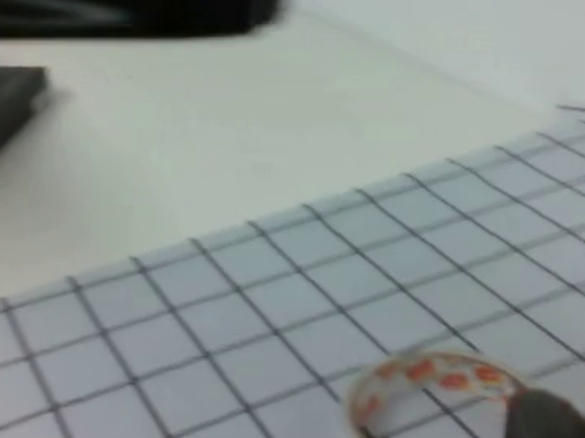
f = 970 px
Which of the tape roll seen at (x=424, y=429) or the point at (x=194, y=71) is the shorter distance from the camera?
The tape roll seen at (x=424, y=429).

Which one is closer up, the point at (x=41, y=71) or the point at (x=503, y=355)?
The point at (x=503, y=355).

Please report the distance between the lens and the point at (x=513, y=39). A rough figure will do.
76 centimetres.

I want to know how far the point at (x=577, y=136) is from the camera. A rough figure will do.
70 centimetres.

From where this photo was taken, how far away is the point at (x=548, y=435)? A rough figure will do.
10 centimetres.

